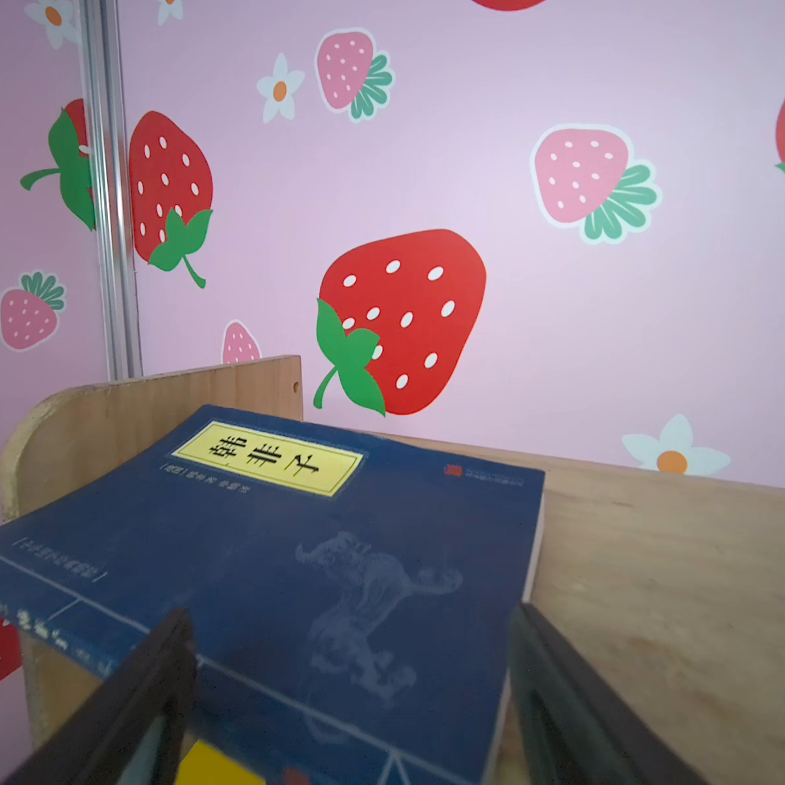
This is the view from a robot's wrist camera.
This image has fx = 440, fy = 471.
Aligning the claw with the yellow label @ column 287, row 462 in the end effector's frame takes 1.1 in left and 1.3 in down.
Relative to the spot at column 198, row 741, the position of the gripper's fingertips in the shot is higher.
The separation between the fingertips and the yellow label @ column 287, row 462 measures 4.3 in.
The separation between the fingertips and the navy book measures 1.9 in.
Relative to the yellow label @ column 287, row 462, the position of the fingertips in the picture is lower.
